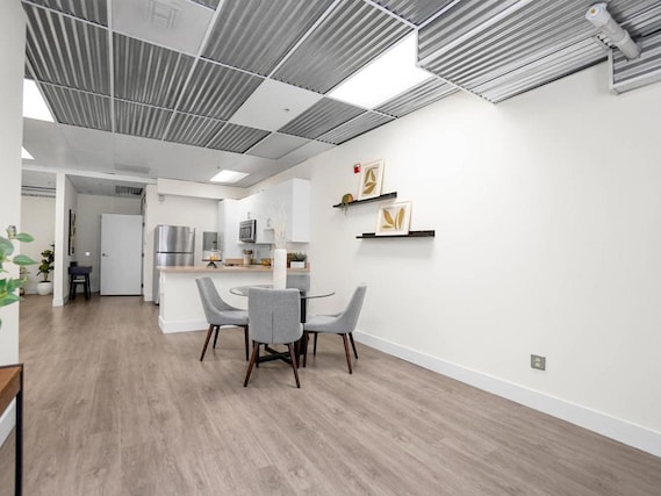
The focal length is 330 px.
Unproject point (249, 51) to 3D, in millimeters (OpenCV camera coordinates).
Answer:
(-654, -1579, 2644)

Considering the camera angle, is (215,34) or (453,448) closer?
(453,448)

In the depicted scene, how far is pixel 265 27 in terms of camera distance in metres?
2.38

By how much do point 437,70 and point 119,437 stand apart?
3.34 m

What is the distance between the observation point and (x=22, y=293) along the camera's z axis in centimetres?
777

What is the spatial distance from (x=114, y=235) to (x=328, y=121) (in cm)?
725

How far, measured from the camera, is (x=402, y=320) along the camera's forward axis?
3738 mm

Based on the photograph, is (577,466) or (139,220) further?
(139,220)

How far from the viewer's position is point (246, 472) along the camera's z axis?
177 cm

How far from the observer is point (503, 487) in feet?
5.62

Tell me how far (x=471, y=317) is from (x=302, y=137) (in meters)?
3.15

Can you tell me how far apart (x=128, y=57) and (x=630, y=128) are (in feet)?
12.3

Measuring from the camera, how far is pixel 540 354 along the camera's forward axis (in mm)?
2583

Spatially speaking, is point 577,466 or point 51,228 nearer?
point 577,466

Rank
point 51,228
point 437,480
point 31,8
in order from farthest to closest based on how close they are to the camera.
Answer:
point 51,228
point 31,8
point 437,480

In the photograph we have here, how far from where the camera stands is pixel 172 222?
759 centimetres

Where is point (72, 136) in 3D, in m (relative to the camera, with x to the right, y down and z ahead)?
(-3.65, -1.58, 4.61)

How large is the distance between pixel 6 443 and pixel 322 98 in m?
3.63

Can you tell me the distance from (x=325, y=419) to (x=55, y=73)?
3.80 metres

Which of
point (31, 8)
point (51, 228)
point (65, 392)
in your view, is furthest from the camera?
point (51, 228)

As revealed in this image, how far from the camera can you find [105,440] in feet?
6.59

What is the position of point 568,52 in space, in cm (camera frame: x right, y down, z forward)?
(159, -131, 223)

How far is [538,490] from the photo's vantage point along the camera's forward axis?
5.56ft
